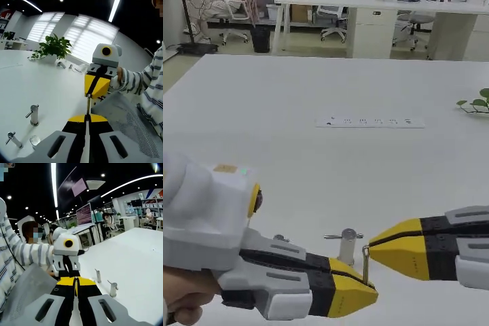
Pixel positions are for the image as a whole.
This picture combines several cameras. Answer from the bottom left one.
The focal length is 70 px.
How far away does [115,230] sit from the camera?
7.516 feet

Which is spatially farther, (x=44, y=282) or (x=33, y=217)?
(x=33, y=217)

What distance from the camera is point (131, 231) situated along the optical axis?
2.555 ft

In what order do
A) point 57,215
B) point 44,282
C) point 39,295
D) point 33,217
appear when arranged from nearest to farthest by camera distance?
point 39,295
point 44,282
point 33,217
point 57,215

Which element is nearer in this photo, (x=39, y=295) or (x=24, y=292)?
(x=24, y=292)

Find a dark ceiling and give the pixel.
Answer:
(30, 183)

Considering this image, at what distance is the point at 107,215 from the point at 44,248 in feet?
7.97

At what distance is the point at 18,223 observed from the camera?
3248mm

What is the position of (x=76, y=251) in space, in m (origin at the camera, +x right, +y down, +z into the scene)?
(-0.015, 0.022, 0.219)

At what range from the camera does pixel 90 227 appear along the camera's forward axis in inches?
28.18

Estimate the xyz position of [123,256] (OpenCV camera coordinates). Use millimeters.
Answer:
(258, 71, 383)

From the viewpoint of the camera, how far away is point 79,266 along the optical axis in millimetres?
198

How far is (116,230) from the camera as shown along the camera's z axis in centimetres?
229.4

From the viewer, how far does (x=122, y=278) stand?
24.3 centimetres

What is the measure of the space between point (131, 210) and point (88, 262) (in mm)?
4793

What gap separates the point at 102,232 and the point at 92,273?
233.1 centimetres

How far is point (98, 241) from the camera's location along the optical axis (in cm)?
223.4

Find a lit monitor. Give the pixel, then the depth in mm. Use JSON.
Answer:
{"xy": [84, 214], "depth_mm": 822}

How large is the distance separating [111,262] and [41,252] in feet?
1.19
